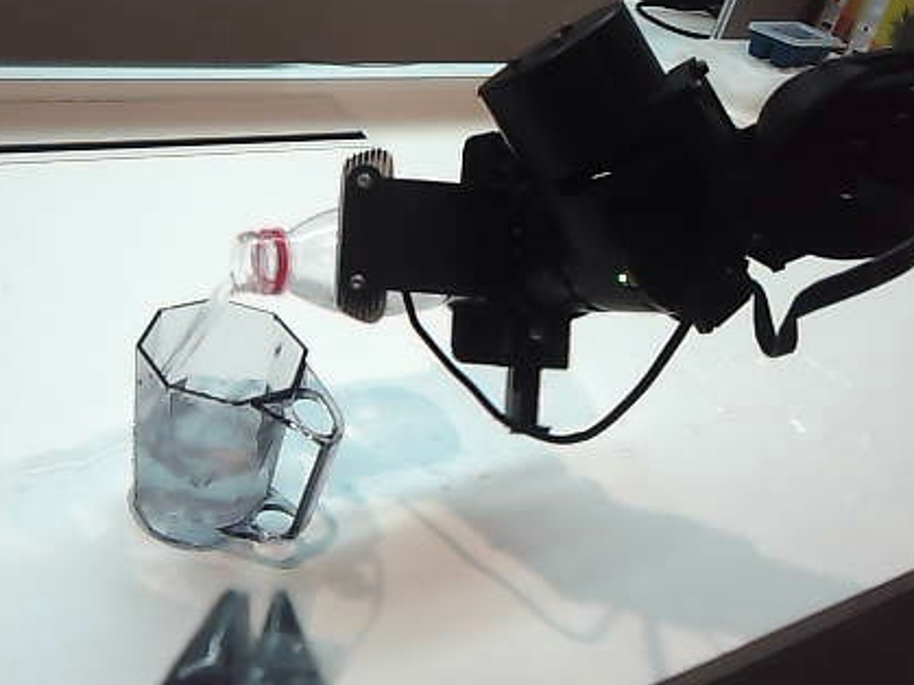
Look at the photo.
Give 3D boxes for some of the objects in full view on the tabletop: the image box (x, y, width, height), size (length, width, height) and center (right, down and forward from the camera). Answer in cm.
clear glass mug: [131, 299, 211, 249], [13.5, 7.6, 10.0], [-10.4, 4.3, 51.4] cm

